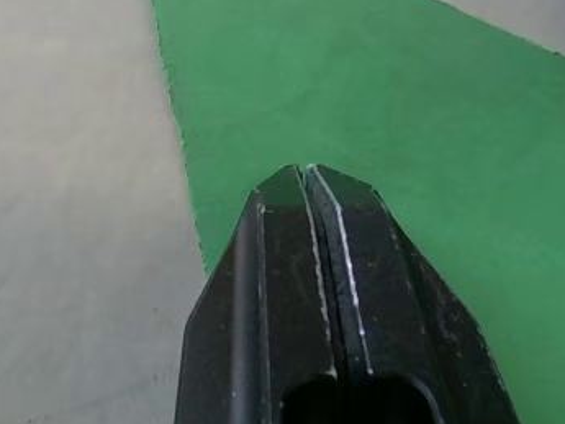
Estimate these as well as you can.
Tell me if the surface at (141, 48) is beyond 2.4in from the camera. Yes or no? Yes.
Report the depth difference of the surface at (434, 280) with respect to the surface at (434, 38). -1.6in.
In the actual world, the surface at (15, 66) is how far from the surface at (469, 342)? 3.4in.
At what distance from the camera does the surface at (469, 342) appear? 2.7in.
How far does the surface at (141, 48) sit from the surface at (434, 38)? 2.1in.
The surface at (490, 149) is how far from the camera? 4.2in.
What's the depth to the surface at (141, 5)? 4.5in.
